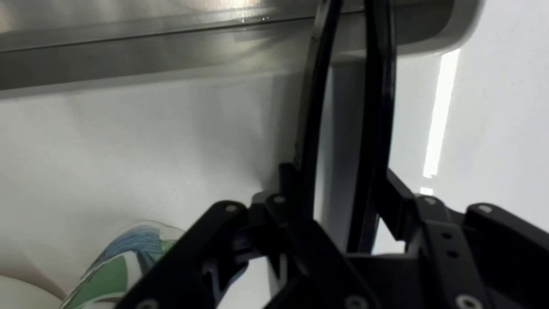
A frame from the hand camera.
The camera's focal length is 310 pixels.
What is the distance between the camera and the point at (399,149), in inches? The point at (399,149) sits about 6.6 inches away.
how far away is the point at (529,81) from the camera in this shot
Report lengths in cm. Maybe 15.0 centimetres.
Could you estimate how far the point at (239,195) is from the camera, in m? Somewhere near 0.176 metres.
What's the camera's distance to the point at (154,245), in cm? Roughly 16.7 centimetres from the viewpoint.
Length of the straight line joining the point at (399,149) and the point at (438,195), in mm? Somewhere around 43 millimetres.
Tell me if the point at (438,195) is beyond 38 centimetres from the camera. No.
